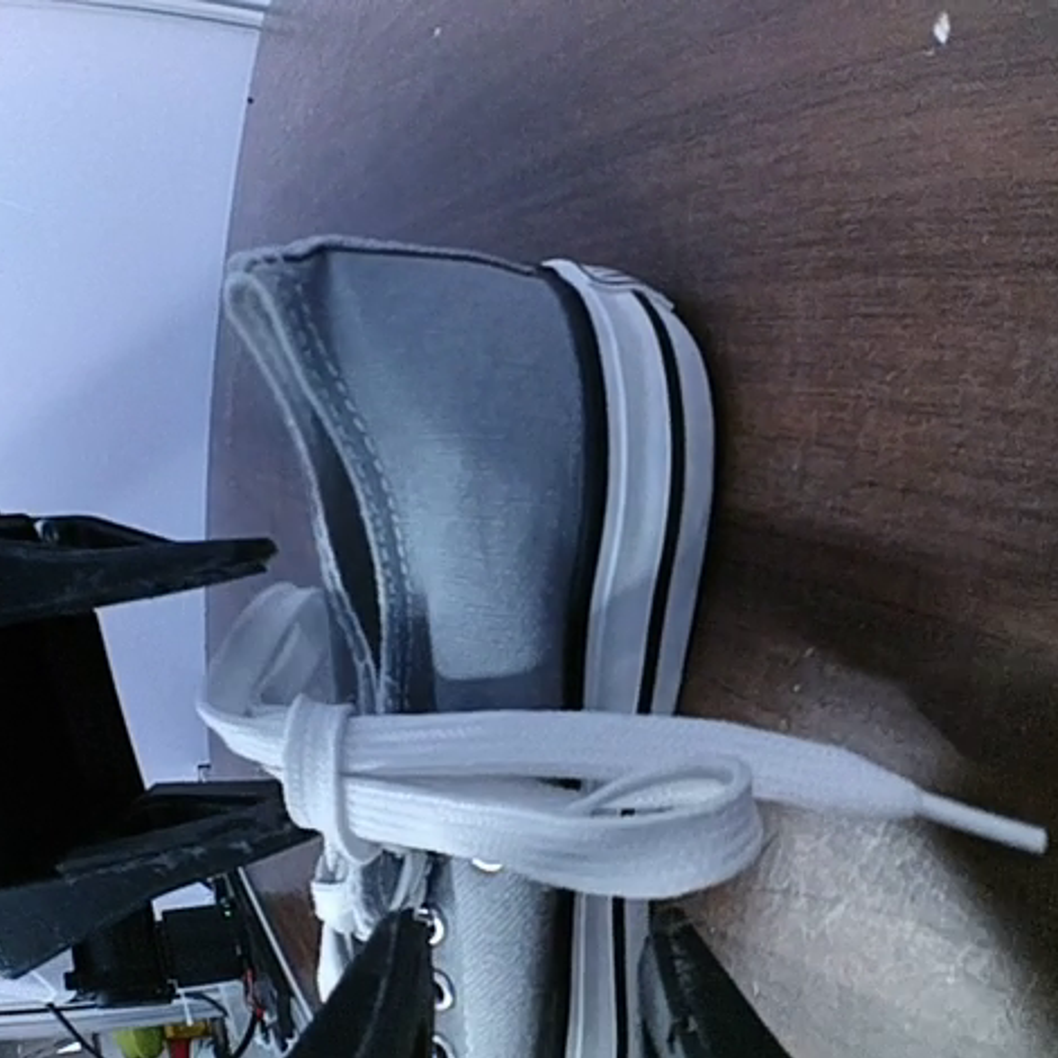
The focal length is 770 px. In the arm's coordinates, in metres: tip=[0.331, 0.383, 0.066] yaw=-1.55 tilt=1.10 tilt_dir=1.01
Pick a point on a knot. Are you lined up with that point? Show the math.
Knot: pixel (316, 725)
Going straight down, the gripper lands at: (780, 864)
Gap right in the picture ≈ -0.029 m
Gap up in the picture ≈ 0.028 m
Picture right, in the arm's axes = (cos(yaw), sin(yaw)) = (cos(-1.55), sin(-1.55)) = (0.021, -1.000)
Picture up, in the arm's axes = (-sin(yaw), cos(yaw)) = (1.000, 0.021)
Move = gap right * picture right + gap up * picture up = -0.029 * (0.021, -1.000) + 0.028 * (1.000, 0.021) = (0.027, 0.030) m
Goal = tip + move = (0.331, 0.383) + (0.027, 0.030) = (0.358, 0.413) m
Distance to move = sqrt(0.027^2 + 0.030^2) = 0.040 m
Lined up (within 0.02 m)? 0.040 >= 0.02, so no
